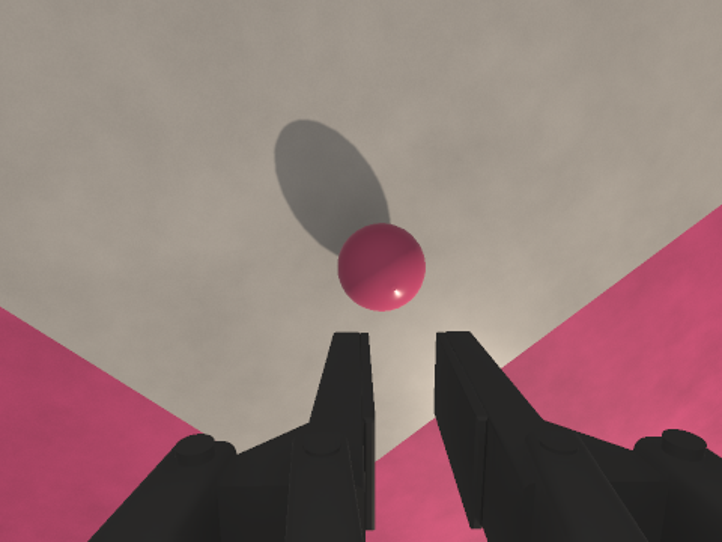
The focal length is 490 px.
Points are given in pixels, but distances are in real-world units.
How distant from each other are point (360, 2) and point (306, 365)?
0.186 m

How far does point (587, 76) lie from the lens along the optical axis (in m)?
0.239

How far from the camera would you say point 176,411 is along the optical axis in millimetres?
275

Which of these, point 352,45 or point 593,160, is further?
point 593,160

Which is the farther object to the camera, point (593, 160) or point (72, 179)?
point (593, 160)

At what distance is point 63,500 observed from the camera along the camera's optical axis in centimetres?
28.6

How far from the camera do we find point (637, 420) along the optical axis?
0.380m

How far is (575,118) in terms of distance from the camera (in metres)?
0.248

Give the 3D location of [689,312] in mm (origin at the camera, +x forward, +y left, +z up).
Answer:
(336, -227, -29)

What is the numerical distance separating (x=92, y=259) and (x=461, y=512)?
322 mm

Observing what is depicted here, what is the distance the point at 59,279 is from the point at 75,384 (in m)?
0.062

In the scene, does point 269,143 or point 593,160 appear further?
point 593,160

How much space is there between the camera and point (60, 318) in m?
0.234

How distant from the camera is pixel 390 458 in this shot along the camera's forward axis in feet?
1.097

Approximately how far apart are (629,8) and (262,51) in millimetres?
172

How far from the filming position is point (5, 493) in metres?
0.274

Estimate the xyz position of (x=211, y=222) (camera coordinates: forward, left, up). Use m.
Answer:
(0.229, 0.071, 0.023)

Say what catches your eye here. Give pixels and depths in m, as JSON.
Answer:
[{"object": "ball", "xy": [381, 267], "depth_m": 0.216}]
